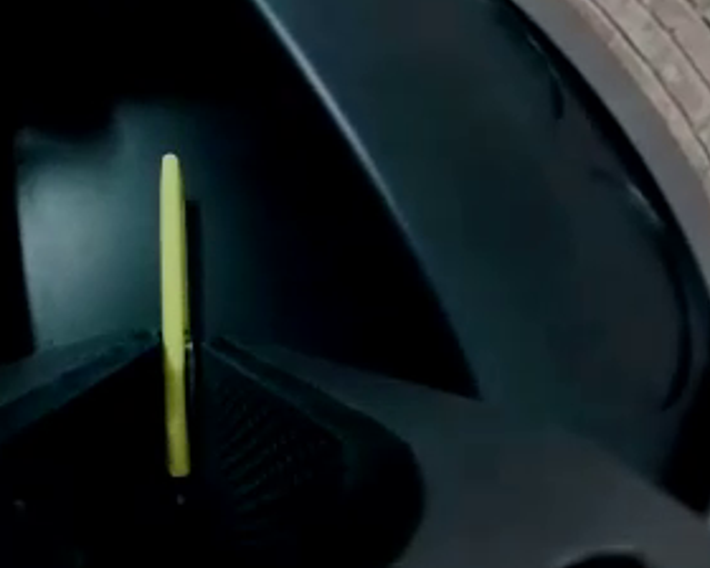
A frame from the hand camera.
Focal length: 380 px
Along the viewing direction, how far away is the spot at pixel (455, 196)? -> 10.5 centimeters
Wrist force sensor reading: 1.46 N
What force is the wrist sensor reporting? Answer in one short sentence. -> The wrist sensor is reporting 1.46 N.
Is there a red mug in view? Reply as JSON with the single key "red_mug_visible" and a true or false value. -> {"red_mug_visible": false}
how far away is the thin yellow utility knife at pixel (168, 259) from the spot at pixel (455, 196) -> 8.4 centimeters
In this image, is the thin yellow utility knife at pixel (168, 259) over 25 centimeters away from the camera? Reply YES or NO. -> NO
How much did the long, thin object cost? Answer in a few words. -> Can't tell from the photo
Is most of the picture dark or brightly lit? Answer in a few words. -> Mostly dark
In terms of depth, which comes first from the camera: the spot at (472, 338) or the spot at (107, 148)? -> the spot at (472, 338)
